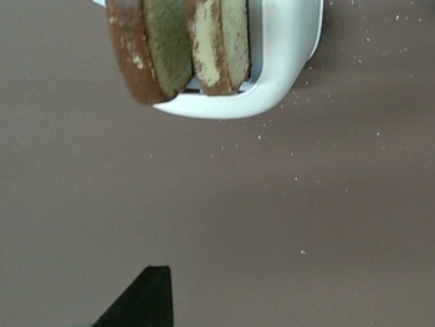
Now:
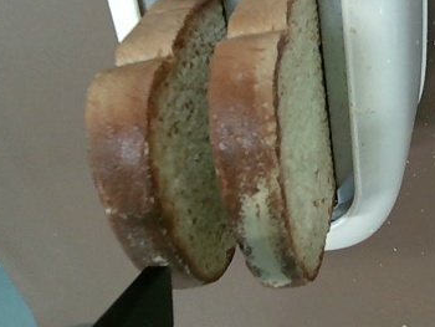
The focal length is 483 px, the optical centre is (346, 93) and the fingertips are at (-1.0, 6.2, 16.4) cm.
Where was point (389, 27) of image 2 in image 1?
out of view
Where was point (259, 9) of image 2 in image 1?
out of view
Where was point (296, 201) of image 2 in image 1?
[226, 31]
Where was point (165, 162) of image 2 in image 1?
out of view
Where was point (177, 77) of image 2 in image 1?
out of view
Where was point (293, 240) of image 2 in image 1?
[223, 43]
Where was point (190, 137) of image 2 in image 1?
out of view
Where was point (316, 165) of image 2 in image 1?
[238, 29]
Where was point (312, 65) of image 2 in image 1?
out of view
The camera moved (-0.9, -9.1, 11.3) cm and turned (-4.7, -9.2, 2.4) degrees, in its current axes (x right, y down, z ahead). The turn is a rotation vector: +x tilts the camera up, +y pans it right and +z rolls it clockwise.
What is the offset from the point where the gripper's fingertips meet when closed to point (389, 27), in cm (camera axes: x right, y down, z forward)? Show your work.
Match in image 1: out of view, so can't triangulate
Depth ≈ 19.5 cm
Right of the camera = (x - centre x) × depth / focal length = (389 - 346) × 19.5 / 483 = 1.7 cm
Down from the camera = (y - centre y) × depth / focal length = (27 - 93) × 19.5 / 483 = -2.7 cm
From the fingertips = (right, down, depth) - fingertips = (1.7, -2.7, 19.5) - (-1.0, 6.2, 16.4) = (2.7, -8.9, 3.1) cm
Is that point where the fingertips would close? no
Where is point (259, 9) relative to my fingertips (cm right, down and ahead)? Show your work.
Match in image 1: out of view, so can't triangulate
Depth ≈ 15.0 cm
Right of the camera = (x - centre x) × depth / focal length = (259 - 346) × 15.0 / 483 = -2.7 cm
Down from the camera = (y - centre y) × depth / focal length = (9 - 93) × 15.0 / 483 = -2.6 cm
From the fingertips = (right, down, depth) - fingertips = (-2.7, -2.6, 15.0) - (-1.0, 6.2, 16.4) = (-1.7, -8.8, -1.4) cm
Is that point where the fingertips would close? no
